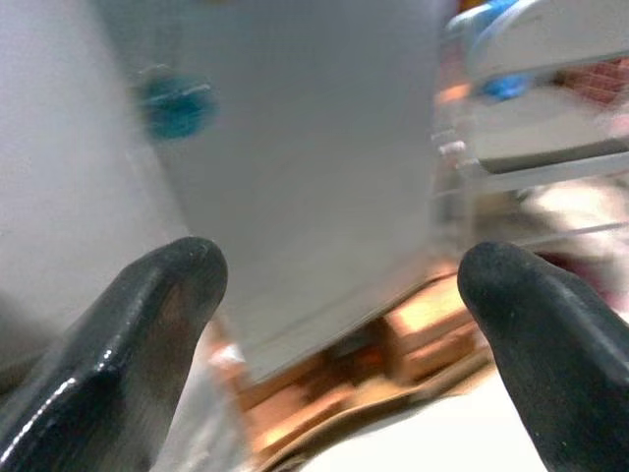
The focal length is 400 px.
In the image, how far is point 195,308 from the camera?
0.278ft

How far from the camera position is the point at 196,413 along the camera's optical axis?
37.01 inches

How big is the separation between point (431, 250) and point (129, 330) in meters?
0.821

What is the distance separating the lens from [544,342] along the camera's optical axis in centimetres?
7.1

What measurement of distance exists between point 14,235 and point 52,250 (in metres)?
0.079

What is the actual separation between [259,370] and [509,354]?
0.669m

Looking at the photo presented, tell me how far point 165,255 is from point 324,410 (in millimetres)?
837

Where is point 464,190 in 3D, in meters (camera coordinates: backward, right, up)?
(-0.880, 0.326, 0.101)

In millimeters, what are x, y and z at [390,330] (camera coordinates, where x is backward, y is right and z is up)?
(-864, 159, -205)

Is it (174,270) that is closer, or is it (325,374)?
(174,270)

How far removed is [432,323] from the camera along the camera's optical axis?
819 millimetres

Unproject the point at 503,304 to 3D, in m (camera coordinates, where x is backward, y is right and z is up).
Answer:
(-0.083, 0.039, -0.014)

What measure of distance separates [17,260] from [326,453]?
2.632 ft

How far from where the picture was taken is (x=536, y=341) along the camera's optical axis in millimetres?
73

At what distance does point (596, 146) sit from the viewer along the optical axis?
875mm

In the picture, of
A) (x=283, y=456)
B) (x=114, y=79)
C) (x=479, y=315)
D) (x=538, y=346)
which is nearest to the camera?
(x=538, y=346)

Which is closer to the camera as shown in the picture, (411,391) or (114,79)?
(114,79)

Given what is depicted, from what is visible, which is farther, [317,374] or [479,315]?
[317,374]

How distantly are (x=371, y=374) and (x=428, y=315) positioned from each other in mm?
221

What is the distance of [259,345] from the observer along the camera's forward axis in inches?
26.35

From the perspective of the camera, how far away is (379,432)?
2.771ft

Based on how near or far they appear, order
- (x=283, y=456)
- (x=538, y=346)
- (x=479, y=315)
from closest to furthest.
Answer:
(x=538, y=346) < (x=479, y=315) < (x=283, y=456)

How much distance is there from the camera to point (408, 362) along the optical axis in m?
0.849
